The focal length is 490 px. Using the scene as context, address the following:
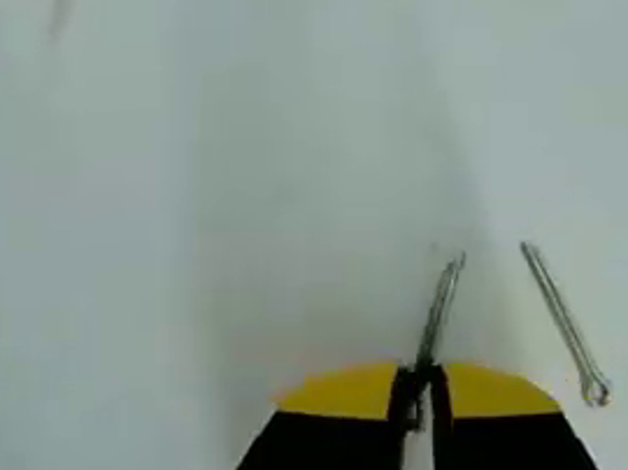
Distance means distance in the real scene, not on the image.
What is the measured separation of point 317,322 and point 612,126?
0.110 metres

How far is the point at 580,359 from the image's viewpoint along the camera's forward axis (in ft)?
0.398

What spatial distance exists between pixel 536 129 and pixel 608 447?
10.1cm

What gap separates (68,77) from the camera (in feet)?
0.548

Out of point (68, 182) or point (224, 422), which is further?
point (68, 182)

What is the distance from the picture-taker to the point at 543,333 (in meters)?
0.125

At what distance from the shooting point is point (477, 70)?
144 mm

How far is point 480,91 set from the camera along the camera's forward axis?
0.466 feet

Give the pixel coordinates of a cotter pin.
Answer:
[440, 303]

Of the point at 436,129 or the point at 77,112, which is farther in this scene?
the point at 77,112

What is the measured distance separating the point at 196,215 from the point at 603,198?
0.404ft

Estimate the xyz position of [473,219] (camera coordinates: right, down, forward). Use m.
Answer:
(0.045, -0.004, 0.134)

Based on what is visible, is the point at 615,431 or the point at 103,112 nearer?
the point at 615,431

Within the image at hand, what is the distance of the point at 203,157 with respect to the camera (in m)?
0.151

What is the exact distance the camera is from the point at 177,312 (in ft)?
0.464

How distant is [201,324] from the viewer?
0.140 meters

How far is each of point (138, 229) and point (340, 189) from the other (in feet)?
0.213

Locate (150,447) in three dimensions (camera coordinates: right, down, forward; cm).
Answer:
(-5.1, 6.5, 13.4)
